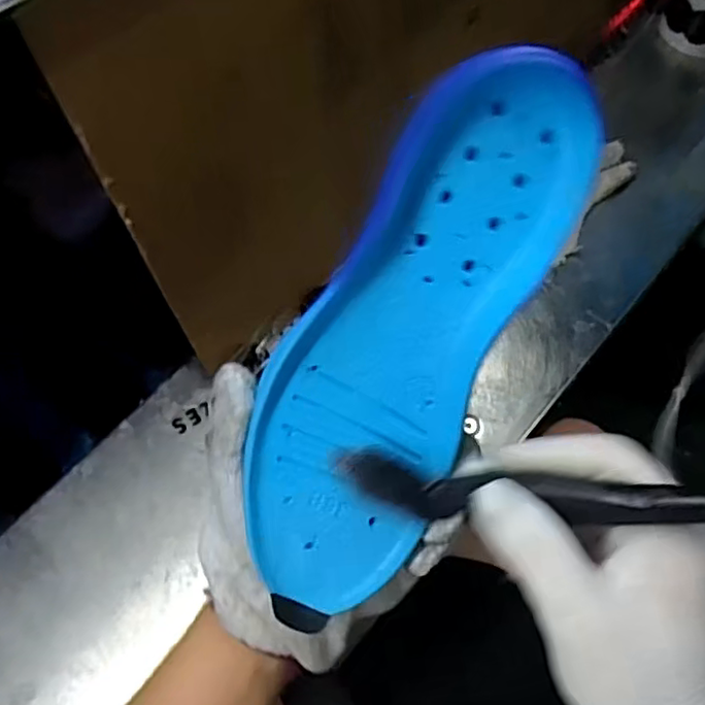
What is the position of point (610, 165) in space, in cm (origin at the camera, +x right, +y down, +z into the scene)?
(23.6, -17.1, 60.1)

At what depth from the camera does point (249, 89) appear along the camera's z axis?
36.0cm

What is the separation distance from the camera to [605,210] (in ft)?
1.928

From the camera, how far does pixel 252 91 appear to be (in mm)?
361

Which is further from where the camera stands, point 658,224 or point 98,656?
point 658,224

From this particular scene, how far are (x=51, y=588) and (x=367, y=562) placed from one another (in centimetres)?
29.3

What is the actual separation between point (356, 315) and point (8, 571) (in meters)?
0.365

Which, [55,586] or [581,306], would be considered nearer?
[55,586]

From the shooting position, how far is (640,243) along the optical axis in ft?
1.874

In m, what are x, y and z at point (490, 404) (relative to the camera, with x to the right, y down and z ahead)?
(0.109, 0.041, 0.520)

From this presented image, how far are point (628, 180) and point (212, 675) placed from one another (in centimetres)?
51.5

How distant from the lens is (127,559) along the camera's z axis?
19.03 inches

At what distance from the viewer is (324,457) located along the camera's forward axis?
1.016ft

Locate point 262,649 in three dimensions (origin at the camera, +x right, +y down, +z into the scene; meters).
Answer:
(-0.043, 0.143, 0.317)

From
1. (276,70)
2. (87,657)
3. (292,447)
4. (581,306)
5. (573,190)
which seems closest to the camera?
(573,190)

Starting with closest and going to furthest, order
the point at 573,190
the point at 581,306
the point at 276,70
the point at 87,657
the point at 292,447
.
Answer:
the point at 573,190, the point at 292,447, the point at 276,70, the point at 87,657, the point at 581,306

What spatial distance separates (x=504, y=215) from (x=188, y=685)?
261 mm

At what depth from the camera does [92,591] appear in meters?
0.477

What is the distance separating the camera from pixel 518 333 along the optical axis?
543 millimetres

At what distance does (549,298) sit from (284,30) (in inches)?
12.48

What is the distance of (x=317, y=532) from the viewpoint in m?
0.309

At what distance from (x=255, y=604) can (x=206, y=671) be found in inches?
1.62

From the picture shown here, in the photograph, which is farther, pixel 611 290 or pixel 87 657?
pixel 611 290
